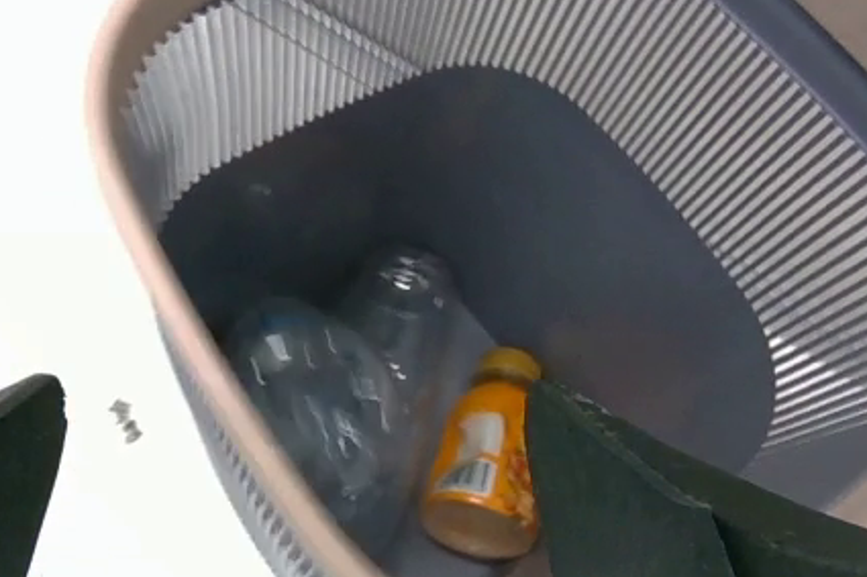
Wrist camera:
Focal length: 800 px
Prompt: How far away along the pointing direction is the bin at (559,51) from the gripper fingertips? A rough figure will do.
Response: 23 cm in the pointing direction.

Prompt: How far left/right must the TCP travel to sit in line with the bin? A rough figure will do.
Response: Close to 11 cm to the right.

